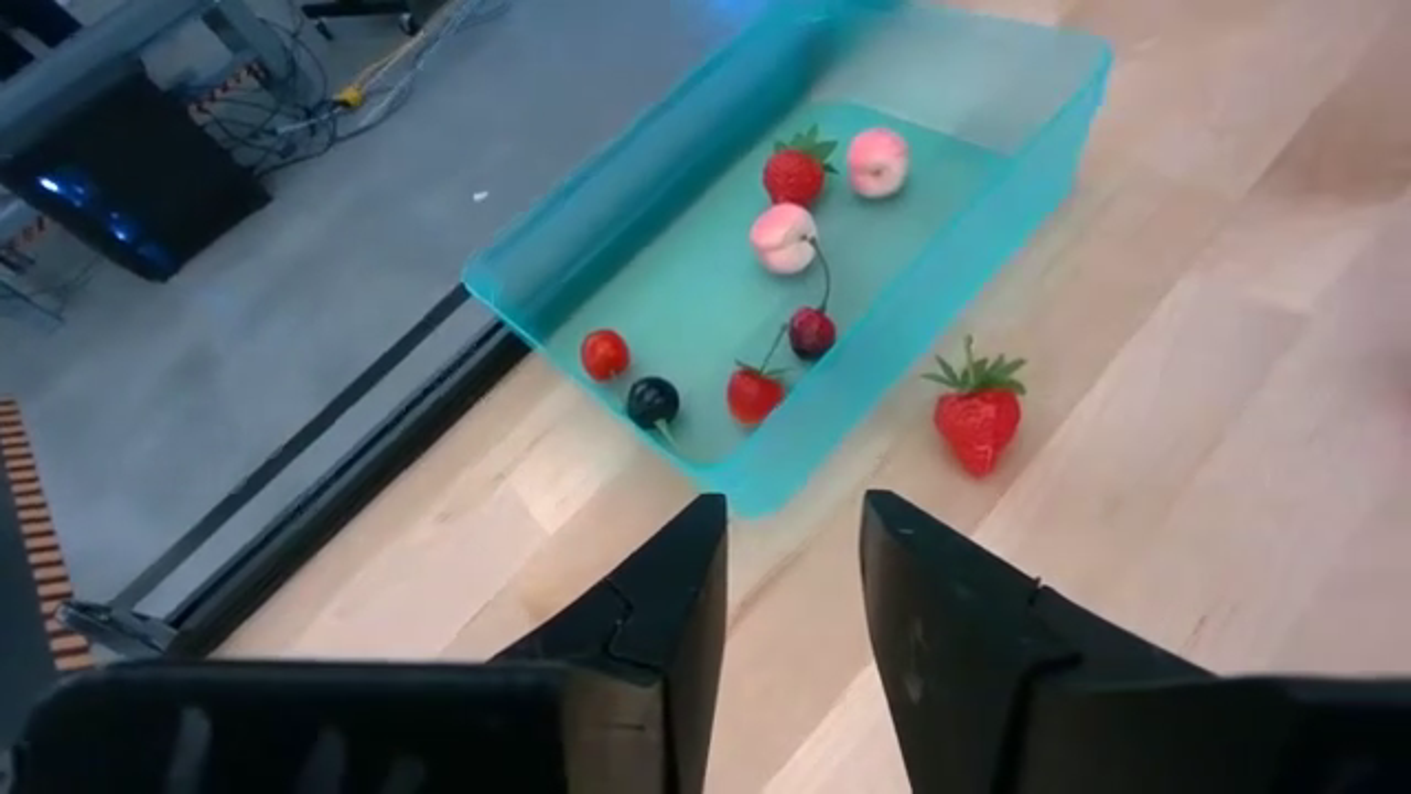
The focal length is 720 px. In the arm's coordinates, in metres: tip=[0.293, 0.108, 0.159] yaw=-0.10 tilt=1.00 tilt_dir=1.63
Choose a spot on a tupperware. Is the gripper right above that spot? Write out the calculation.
Tupperware: at (885, 243)
Going straight down, the gripper lands at: (863, 746)
Error right in the image ≈ 0.040 m
Error up in the image ≈ 0.230 m
Image right, in the arm's axes = (cos(yaw), sin(yaw)) = (cos(-0.10), sin(-0.10)) = (0.995, -0.100)
Image up, in the arm's axes = (-sin(yaw), cos(yaw)) = (0.100, 0.995)
Move = error right * image right + error up * image up = 0.040 * (0.995, -0.100) + 0.230 * (0.100, 0.995) = (0.063, 0.225) m
New position = tip + move = (0.293, 0.108) + (0.063, 0.225) = (0.356, 0.333) m
Length of the move = sqrt(0.063^2 + 0.225^2) = 0.234 m
Lined up (within 0.02 m)? 0.234 >= 0.02, so no
